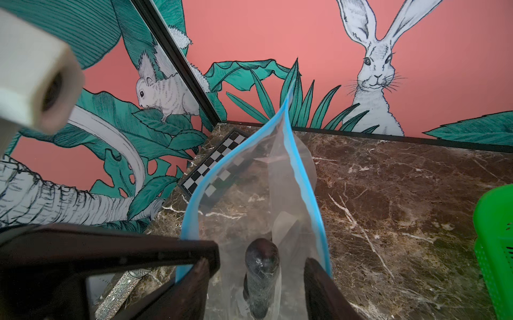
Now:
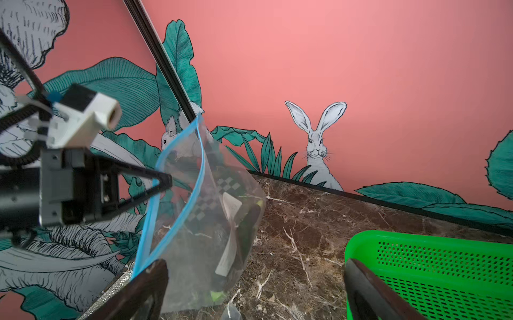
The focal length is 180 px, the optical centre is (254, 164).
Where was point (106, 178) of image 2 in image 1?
moved
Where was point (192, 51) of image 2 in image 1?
out of view
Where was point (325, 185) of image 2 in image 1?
[375, 130]
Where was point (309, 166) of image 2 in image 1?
[357, 104]
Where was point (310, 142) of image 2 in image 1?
[367, 63]
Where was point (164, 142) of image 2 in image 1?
[141, 94]
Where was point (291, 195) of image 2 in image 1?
[330, 149]
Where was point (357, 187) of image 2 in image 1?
[429, 127]
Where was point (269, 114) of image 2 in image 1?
[300, 24]
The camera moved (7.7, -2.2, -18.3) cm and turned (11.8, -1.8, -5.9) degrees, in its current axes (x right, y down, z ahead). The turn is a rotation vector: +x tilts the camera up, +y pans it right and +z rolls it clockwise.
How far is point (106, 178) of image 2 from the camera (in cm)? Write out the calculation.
Same point in image 1: it moved, so can't triangulate
Estimated depth ≈ 18.9 cm
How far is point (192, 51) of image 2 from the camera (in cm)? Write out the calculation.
Same point in image 1: out of view, so can't triangulate
Estimated depth ≈ 60.3 cm
